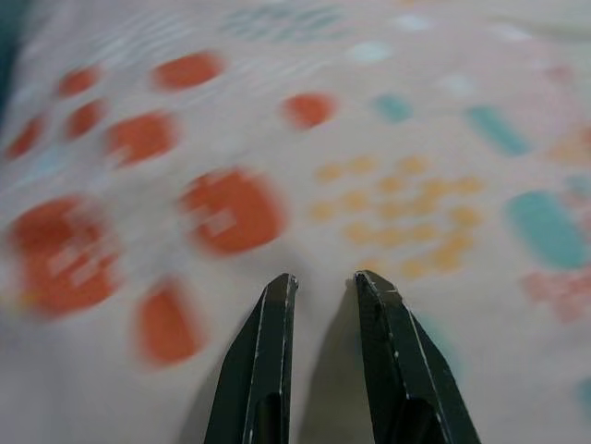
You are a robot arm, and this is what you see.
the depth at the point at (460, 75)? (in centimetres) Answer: Approximately 17.0 cm.
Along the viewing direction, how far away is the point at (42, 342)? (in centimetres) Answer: Approximately 11.1 cm.
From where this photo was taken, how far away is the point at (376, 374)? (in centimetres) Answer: Approximately 8.3 cm.
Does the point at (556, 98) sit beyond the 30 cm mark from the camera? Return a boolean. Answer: False
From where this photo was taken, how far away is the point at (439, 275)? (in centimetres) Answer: Approximately 11.6 cm.
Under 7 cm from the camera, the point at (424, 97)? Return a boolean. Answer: False
